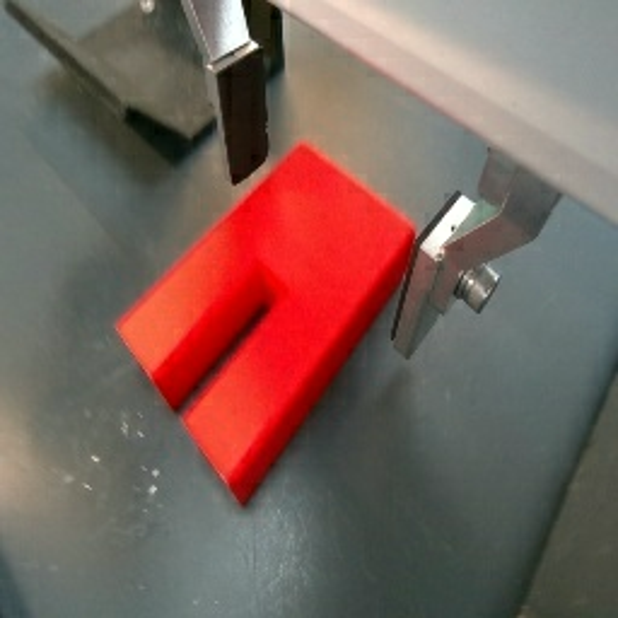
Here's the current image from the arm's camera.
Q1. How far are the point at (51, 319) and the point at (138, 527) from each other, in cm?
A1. roughly 8.5 cm

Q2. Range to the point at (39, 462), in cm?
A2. roughly 14.0 cm

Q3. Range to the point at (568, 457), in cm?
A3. roughly 13.4 cm

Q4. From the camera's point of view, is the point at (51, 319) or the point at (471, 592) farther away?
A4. the point at (51, 319)

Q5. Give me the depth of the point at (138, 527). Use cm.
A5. roughly 13.0 cm

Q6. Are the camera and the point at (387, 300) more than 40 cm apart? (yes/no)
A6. no

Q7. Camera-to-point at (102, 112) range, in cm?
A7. roughly 22.6 cm

